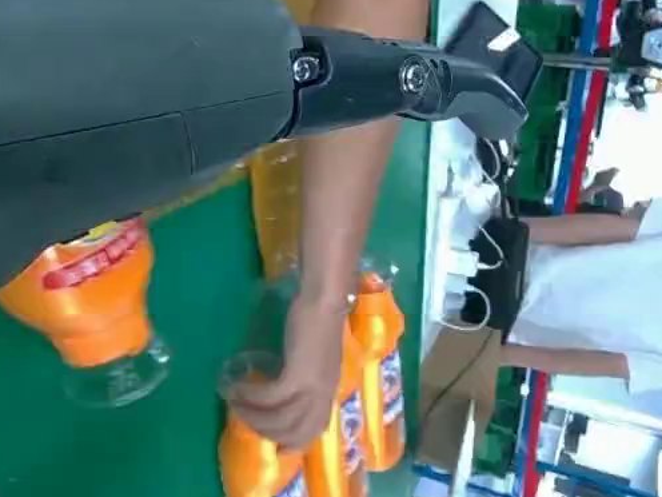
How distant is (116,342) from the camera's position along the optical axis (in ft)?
0.992

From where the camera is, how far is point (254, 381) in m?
0.466

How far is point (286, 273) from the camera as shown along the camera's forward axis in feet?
1.842

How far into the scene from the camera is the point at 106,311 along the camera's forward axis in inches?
11.27

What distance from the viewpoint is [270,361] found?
1.647 ft

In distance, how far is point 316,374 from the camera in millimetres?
441

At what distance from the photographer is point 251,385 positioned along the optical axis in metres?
0.460

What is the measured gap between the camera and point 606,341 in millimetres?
1350
